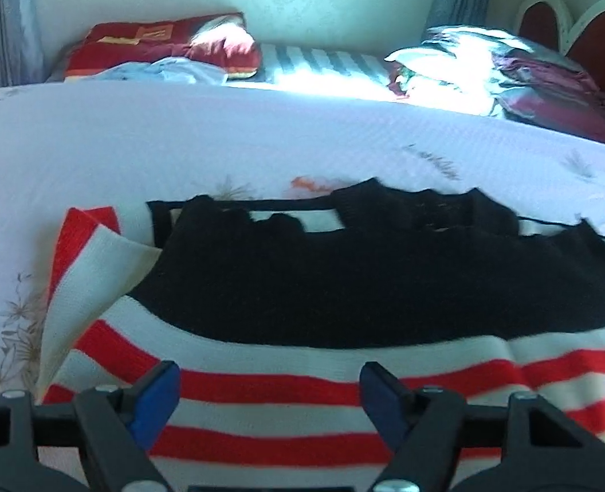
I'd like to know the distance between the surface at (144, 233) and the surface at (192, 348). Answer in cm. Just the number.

9.0

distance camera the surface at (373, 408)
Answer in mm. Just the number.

122

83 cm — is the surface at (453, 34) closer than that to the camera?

No.

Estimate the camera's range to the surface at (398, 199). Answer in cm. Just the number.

31.2

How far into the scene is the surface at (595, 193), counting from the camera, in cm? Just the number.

40.3

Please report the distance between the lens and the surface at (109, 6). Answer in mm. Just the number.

1433

